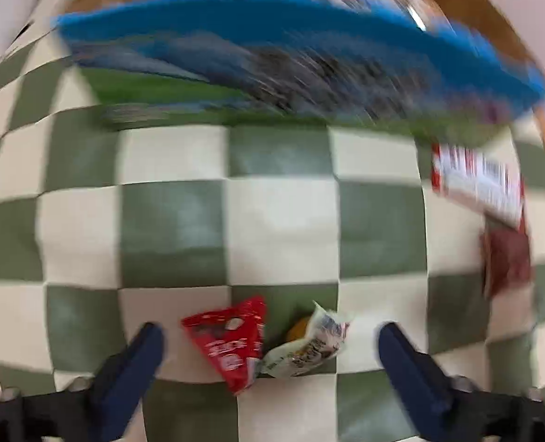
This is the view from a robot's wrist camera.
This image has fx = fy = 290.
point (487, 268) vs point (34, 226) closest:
point (34, 226)
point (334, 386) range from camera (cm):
18.4
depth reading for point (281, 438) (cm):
17.3
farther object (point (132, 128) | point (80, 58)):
point (132, 128)
